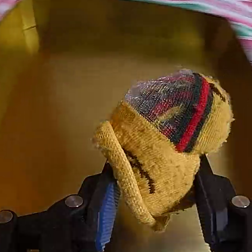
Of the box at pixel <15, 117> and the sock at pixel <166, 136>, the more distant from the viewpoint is the box.
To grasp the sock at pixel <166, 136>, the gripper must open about 4.5 centimeters.
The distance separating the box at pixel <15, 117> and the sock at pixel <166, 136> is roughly 16.8 centimeters.
